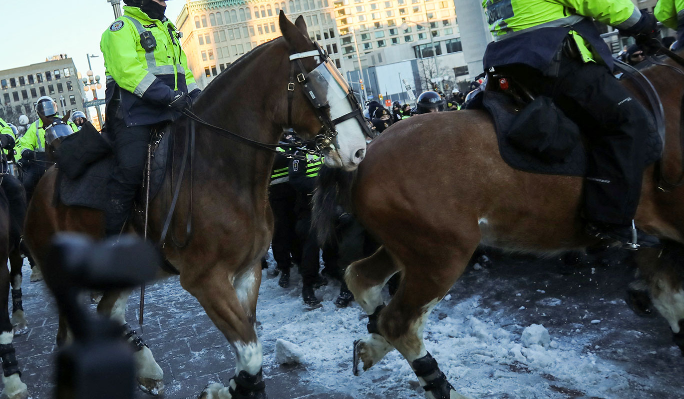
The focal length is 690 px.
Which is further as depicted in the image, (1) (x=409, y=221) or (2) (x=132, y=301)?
(2) (x=132, y=301)

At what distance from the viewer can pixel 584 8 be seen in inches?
168

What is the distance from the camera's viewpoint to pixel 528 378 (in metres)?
4.81

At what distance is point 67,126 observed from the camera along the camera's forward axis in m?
11.4

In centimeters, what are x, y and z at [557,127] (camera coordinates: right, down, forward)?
(126, -43, 411)

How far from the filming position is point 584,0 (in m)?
4.23

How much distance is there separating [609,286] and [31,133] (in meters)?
11.4

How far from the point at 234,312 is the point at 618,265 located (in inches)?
176

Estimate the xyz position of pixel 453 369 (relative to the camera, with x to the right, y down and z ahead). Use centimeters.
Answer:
(82, 125, 521)

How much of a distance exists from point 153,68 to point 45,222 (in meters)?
1.83

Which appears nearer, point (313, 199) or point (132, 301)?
point (313, 199)

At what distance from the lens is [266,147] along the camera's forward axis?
4631 millimetres

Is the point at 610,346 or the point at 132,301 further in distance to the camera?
the point at 132,301

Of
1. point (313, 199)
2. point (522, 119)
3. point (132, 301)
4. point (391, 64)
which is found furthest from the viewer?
point (391, 64)

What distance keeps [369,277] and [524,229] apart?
4.12ft

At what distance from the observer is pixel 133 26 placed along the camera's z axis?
15.8 feet

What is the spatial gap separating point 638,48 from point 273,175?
484 cm

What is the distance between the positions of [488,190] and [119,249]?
3.54 meters

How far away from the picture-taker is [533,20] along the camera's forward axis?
4282 mm

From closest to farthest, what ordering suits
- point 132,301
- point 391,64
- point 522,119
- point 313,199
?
point 522,119, point 313,199, point 132,301, point 391,64

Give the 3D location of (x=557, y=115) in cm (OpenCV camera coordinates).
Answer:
(128, -50, 417)

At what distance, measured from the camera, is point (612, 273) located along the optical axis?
7.03 metres

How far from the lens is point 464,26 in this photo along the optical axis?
65.9 metres
